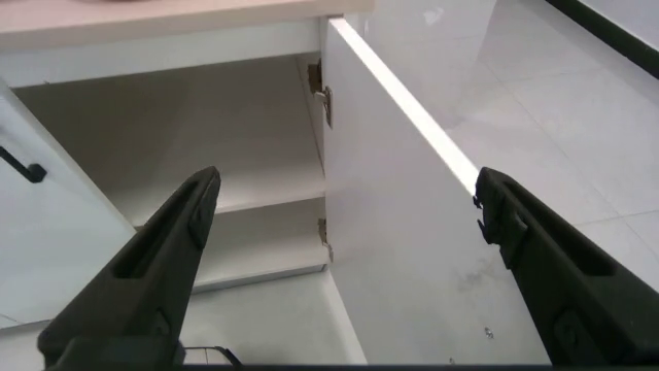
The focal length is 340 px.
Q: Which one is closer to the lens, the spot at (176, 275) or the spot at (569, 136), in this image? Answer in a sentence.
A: The spot at (176, 275) sits closer.
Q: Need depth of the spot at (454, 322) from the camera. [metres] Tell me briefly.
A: Close to 0.26 m.
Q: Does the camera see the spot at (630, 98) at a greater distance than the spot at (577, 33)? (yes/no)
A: No.
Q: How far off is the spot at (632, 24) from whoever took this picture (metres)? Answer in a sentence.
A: It's 1.48 m away.
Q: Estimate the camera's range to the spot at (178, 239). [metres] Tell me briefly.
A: About 0.09 m from the camera.
